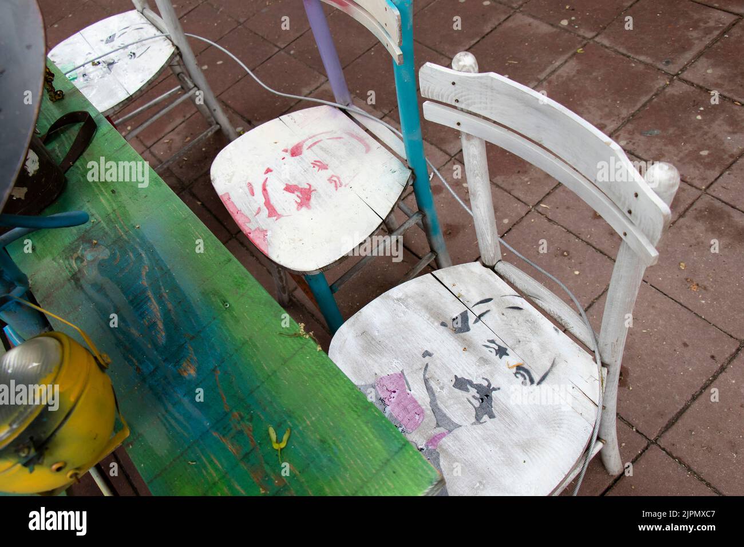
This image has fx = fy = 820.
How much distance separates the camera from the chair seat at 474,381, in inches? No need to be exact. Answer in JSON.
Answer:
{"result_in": 48}
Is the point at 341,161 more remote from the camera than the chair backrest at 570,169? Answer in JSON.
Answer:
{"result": true}
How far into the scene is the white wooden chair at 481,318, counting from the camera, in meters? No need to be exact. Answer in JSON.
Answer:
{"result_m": 1.29}
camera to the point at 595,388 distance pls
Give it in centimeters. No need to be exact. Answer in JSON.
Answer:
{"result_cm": 119}
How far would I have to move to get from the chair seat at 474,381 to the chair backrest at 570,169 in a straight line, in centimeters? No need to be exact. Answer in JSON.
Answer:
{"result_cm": 35}
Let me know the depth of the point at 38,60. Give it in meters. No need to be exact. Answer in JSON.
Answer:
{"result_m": 0.99}
